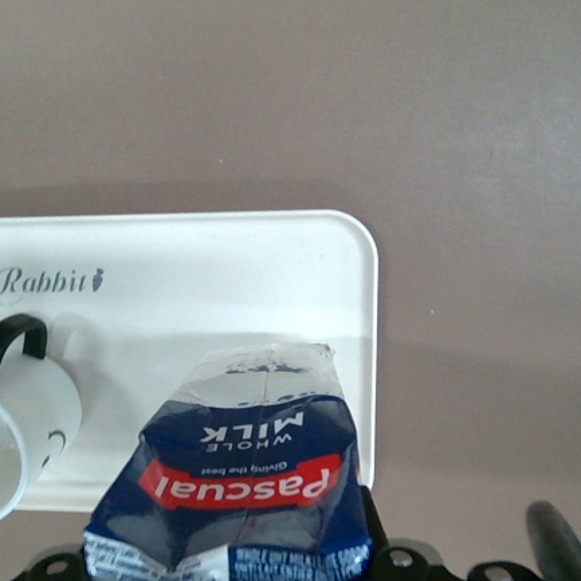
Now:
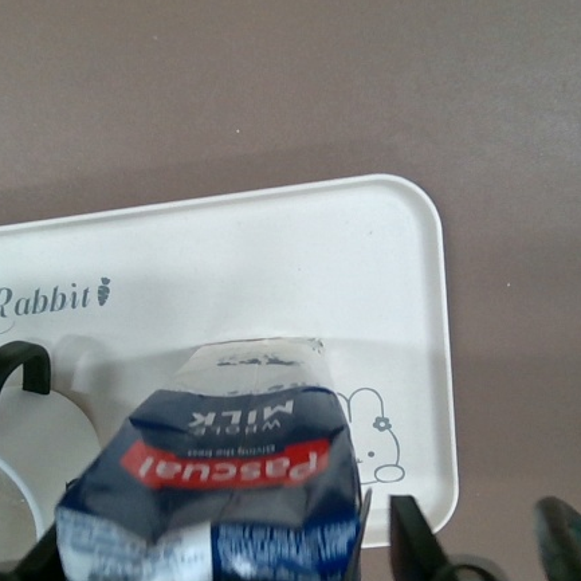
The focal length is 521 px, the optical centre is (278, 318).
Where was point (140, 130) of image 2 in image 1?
[140, 151]
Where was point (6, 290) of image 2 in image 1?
[17, 270]
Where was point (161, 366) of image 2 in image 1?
[139, 347]
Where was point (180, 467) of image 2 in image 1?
moved
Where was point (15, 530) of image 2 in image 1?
[5, 469]
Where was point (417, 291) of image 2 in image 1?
[355, 309]
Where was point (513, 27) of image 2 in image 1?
[453, 101]
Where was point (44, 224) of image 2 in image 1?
[54, 220]
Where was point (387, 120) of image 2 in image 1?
[343, 165]
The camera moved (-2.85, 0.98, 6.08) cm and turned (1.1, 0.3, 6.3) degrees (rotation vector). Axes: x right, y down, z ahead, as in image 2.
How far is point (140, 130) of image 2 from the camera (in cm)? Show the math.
Same point in image 1: (140, 151)
Lens distortion: small
Without the rotation = (140, 151) rotated by (-1.1, -0.3, -6.3) degrees = (121, 178)
Shift in y = 178 − 130 = 48 px
Pixels from centre = 178 − 318 = -140 px
Depth = (focal length × move down − pixels from centre × move ahead) / shift = (521 × 0.98 − (-140) × 6.08) / 48 = (510.58 − (-851.2)) / 48 = 1361.78 / 48 = 28.4 cm
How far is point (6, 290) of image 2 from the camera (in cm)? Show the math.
Same point in image 1: (17, 270)
Lens distortion: small
Without the rotation = (17, 270) rotated by (-1.1, -0.3, -6.3) degrees = (11, 309)
Shift in y = 309 − 290 = 19 px
Pixels from centre = 309 − 318 = -9 px
Depth = (focal length × move down − pixels from centre × move ahead) / shift = (521 × 0.98 − (-9) × 6.08) / 19 = (510.58 − (-54.72)) / 19 = 565.3 / 19 = 29.8 cm
